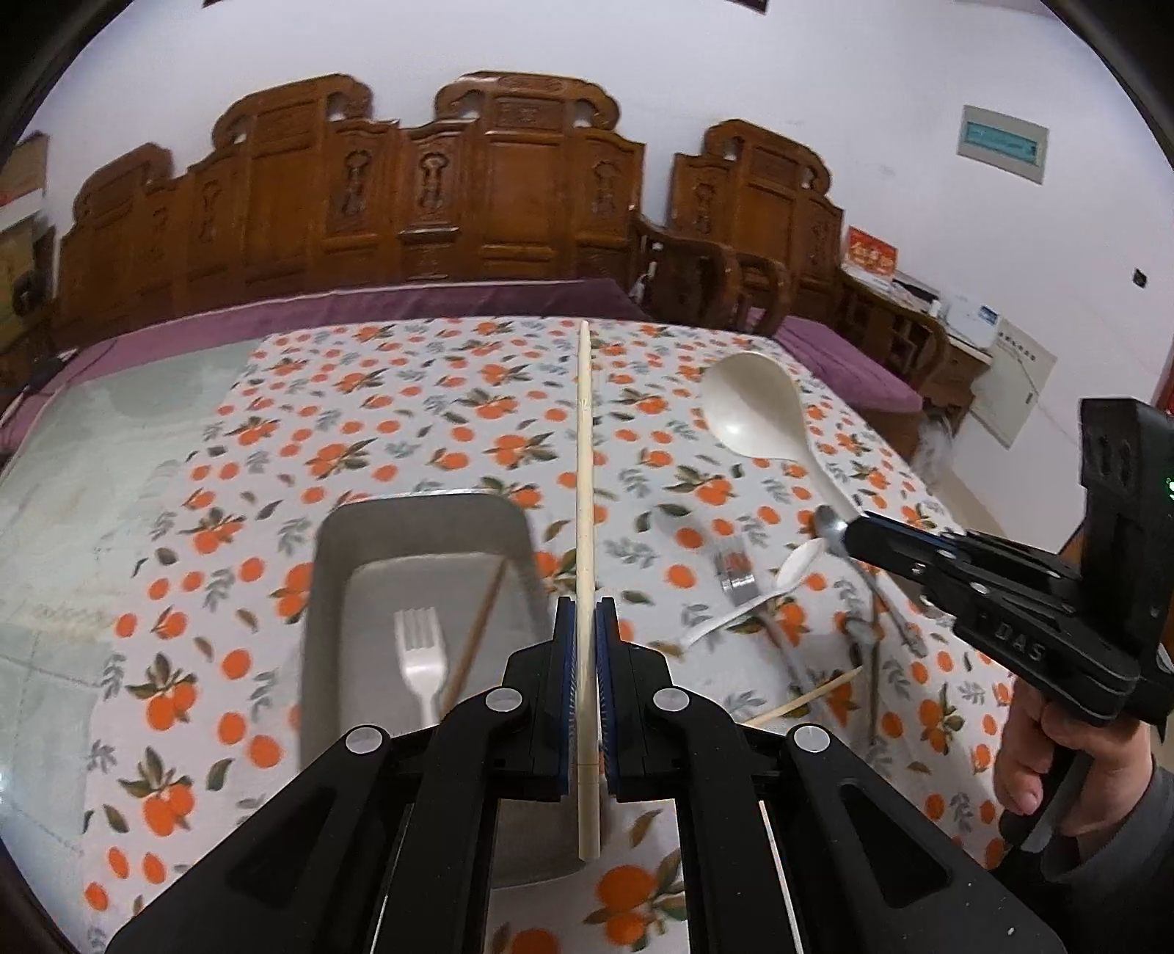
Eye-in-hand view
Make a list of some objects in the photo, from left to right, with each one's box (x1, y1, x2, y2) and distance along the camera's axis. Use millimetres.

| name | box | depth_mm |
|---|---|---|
| purple seat cushion | [0, 278, 650, 452] | 1084 |
| gray metal tray | [299, 491, 582, 886] | 270 |
| white plastic fork | [394, 607, 448, 728] | 217 |
| carved wooden sofa | [668, 120, 947, 456] | 1150 |
| silver metal fork | [716, 540, 814, 694] | 318 |
| purple seat cushion | [775, 316, 922, 413] | 943 |

